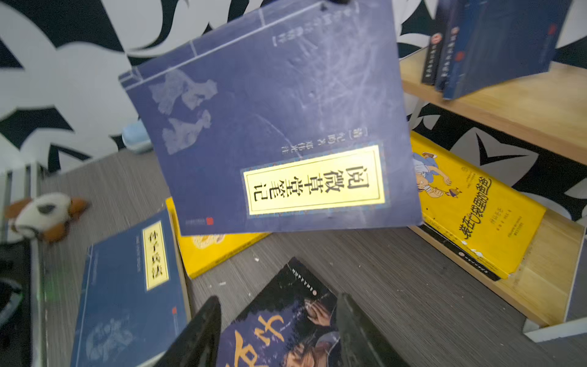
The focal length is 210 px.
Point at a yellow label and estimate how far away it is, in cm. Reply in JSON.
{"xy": [315, 181], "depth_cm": 13.7}
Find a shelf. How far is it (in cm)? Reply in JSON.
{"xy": [523, 108], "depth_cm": 19.6}
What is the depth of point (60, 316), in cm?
27.0
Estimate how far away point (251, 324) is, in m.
0.249
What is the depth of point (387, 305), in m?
0.278
